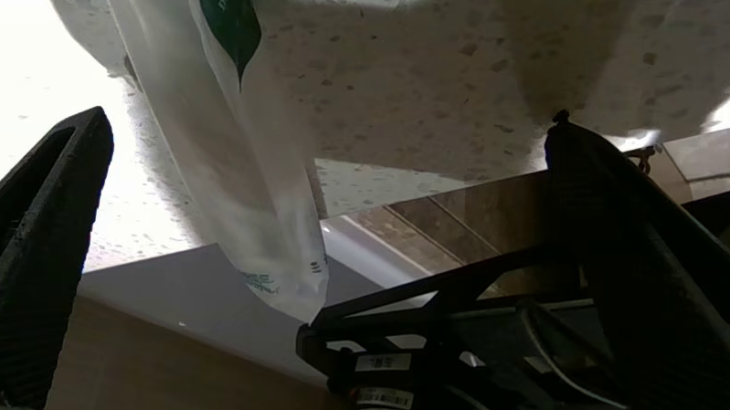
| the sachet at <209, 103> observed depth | 113 mm |
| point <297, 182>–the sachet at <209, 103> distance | 45 mm |
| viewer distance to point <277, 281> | 192 mm |
